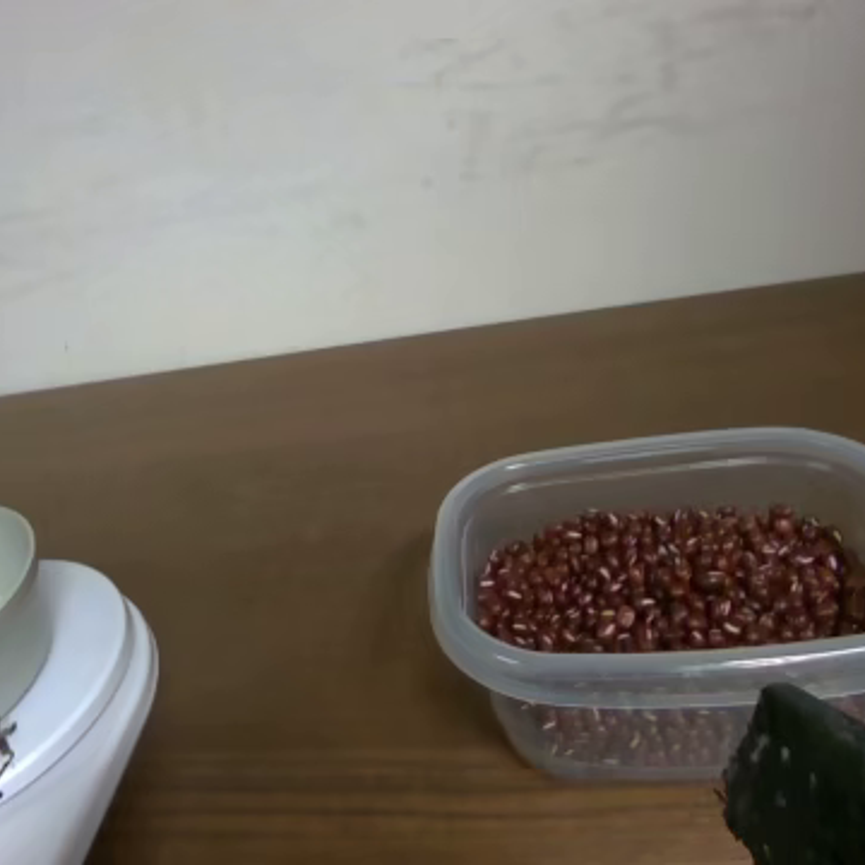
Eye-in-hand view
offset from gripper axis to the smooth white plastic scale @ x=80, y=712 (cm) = left 11.0, down 14.2
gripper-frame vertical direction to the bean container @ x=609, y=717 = down
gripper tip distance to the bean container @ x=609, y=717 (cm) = 16.2
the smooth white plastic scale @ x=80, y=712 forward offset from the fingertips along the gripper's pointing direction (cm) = 14.5
